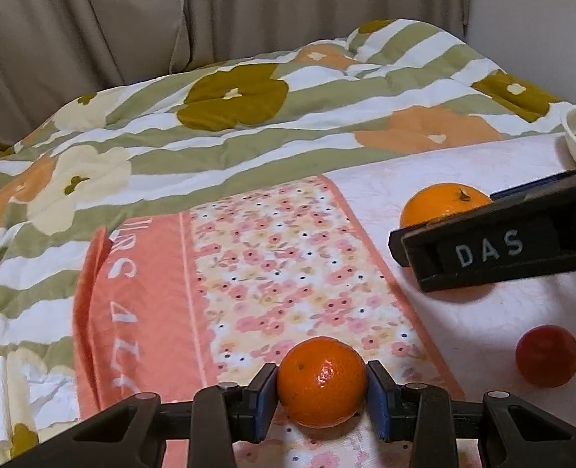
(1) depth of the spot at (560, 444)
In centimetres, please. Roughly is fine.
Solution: That's 5cm.
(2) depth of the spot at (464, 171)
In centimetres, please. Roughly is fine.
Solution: That's 28cm.
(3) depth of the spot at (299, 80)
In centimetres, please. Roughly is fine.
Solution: That's 79cm.
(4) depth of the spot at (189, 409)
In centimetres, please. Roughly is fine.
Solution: That's 10cm.
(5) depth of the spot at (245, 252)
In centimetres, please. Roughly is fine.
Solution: That's 24cm.
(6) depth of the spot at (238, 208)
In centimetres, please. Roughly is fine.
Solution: That's 27cm.
